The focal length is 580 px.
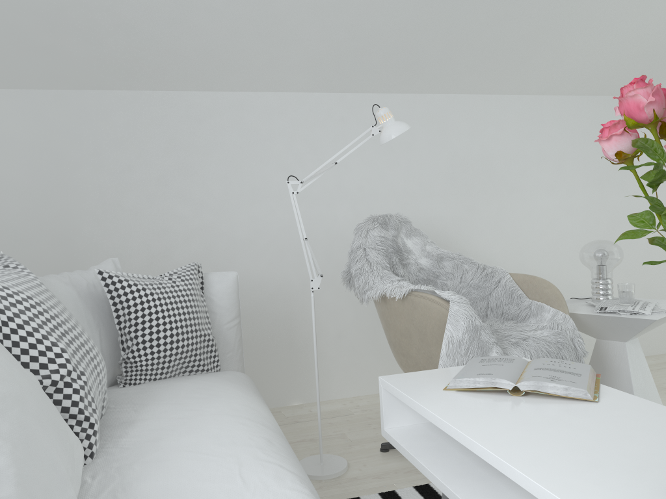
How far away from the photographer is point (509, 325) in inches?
88.9

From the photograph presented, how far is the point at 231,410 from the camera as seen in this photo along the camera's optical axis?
1.52 meters

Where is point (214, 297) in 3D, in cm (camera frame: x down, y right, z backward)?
(18, -45, -218)

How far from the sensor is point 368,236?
2450mm

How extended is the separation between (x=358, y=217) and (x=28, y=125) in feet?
5.39

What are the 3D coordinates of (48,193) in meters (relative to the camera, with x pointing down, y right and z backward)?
(-0.26, -1.32, -2.67)

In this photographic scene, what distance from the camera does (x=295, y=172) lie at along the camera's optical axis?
299 cm

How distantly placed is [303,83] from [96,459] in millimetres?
2170

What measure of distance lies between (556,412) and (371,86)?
222 cm

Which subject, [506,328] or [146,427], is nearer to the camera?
[146,427]

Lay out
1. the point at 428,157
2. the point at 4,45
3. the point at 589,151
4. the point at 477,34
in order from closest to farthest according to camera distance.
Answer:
1. the point at 4,45
2. the point at 477,34
3. the point at 428,157
4. the point at 589,151

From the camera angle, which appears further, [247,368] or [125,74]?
[247,368]

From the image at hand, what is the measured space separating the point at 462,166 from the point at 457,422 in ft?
7.51

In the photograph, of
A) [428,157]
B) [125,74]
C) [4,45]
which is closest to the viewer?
[4,45]

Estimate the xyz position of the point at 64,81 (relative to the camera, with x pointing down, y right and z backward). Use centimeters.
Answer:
(-77, -123, -264)

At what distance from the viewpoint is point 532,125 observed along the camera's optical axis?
132 inches

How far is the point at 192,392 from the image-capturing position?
1.67 meters

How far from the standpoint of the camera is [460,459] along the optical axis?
131cm

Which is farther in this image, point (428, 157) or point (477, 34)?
point (428, 157)

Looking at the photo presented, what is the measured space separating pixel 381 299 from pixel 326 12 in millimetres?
1327

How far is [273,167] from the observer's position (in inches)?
116

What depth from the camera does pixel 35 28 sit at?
2.38 meters

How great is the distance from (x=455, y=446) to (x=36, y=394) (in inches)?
36.5
